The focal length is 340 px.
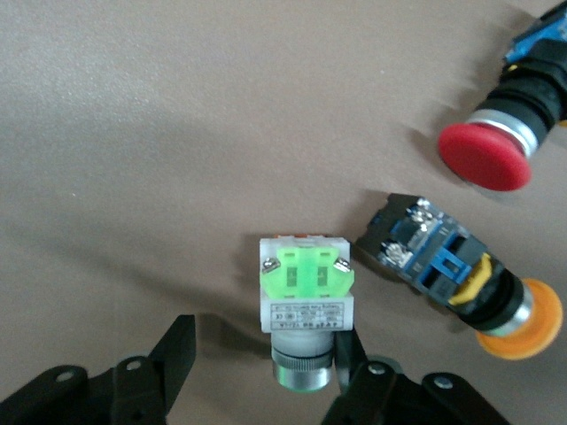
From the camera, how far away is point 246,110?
0.149 meters

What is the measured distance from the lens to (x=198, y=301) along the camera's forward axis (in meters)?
0.158

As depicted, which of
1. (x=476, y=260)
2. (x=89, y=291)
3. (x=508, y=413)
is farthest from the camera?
(x=508, y=413)

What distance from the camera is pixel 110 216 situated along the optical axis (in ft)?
0.492

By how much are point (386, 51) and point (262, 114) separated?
0.203 ft

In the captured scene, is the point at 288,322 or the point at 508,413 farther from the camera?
the point at 508,413

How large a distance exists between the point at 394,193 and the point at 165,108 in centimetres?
10.6

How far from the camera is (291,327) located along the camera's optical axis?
13.3cm

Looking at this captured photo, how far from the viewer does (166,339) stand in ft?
0.435

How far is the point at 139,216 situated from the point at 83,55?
0.070 m

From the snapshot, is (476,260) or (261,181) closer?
(476,260)

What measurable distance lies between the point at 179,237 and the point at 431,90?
13.2cm

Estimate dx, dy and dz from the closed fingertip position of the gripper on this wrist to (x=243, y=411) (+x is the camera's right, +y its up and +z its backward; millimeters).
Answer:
(-11, -33, -2)

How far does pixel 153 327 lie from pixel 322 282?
0.273ft

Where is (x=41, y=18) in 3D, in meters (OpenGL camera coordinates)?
(-0.099, 0.080, -0.138)

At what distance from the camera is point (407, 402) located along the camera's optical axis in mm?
103

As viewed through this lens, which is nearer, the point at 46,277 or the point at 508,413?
the point at 46,277

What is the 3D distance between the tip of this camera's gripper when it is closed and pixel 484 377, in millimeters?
115

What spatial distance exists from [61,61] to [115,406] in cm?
13.4

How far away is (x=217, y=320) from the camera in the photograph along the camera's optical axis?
0.525 ft

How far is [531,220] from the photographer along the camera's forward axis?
167mm

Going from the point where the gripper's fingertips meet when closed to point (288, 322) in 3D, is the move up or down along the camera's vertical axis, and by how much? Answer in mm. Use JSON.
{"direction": "up", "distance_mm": 21}

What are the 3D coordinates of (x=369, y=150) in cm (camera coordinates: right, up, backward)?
(3.8, 3.0, -15.6)

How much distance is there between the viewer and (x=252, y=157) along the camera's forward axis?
15.2 centimetres

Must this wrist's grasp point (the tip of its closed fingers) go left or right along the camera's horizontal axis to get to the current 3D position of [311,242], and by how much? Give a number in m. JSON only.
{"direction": "right", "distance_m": 0.021}

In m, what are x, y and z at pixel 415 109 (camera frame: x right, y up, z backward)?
(0.059, 0.049, -0.156)

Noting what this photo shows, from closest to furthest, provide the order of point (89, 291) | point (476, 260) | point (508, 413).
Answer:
point (476, 260) < point (89, 291) < point (508, 413)
